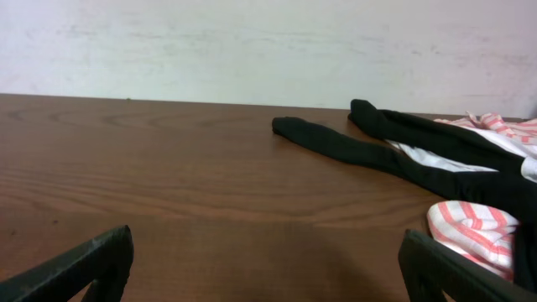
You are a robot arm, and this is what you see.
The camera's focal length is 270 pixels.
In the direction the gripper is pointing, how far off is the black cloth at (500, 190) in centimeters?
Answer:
19.6 cm
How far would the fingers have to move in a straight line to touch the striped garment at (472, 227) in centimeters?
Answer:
27.9 cm
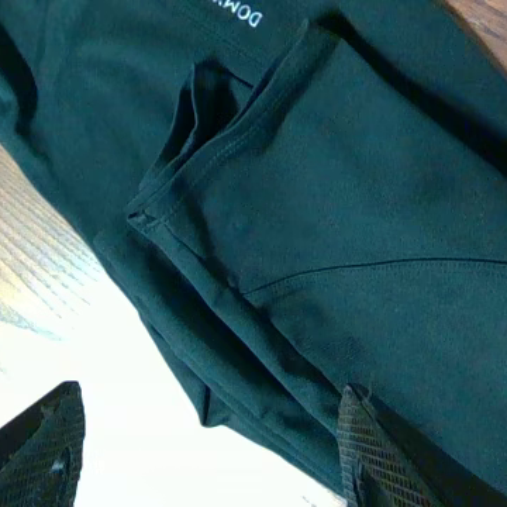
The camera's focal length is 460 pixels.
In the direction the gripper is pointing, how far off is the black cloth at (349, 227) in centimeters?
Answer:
12.3 cm
